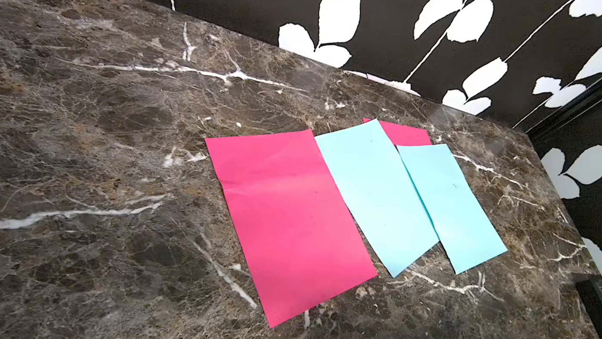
How long is the magenta sheet at pixel (301, 241), as best you can tell? Roughly is fine.
Around 206 mm.

For this image, determine the depth of the large pale blue paper sheet at pixel (361, 155). Roughly is fine.
Around 439 mm.

Guess how far the magenta sheet at pixel (301, 241) is from the lens. Roughly is fine.
Around 329 mm.

